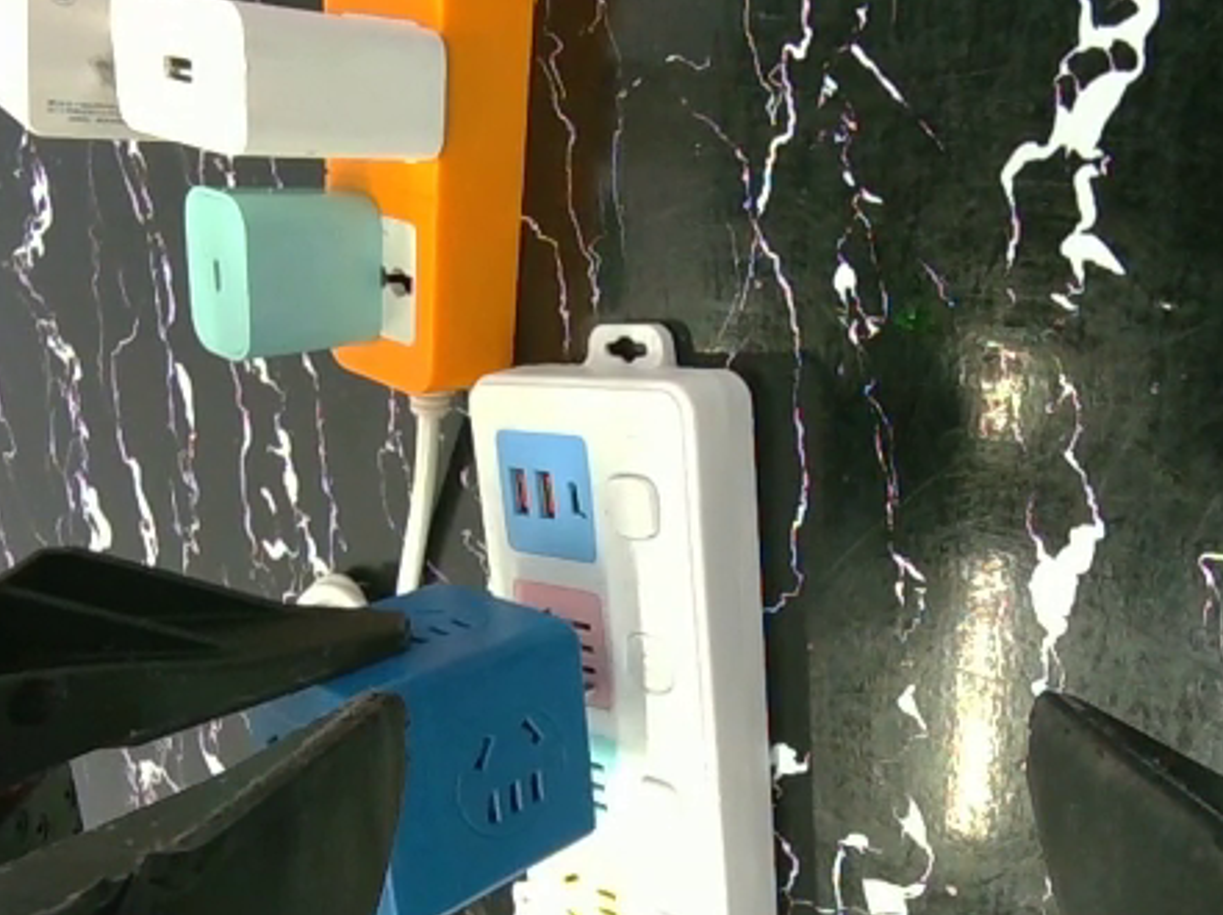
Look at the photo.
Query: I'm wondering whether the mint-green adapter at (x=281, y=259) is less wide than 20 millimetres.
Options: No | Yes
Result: No
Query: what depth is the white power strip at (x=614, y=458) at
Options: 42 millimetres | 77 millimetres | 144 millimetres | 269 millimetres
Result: 269 millimetres
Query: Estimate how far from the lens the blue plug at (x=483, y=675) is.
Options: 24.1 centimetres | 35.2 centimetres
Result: 24.1 centimetres
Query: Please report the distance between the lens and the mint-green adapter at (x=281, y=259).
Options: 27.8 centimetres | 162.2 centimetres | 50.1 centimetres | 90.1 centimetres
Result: 27.8 centimetres
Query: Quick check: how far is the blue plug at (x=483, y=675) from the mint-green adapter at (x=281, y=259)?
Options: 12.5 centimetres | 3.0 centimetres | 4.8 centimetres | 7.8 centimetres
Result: 12.5 centimetres
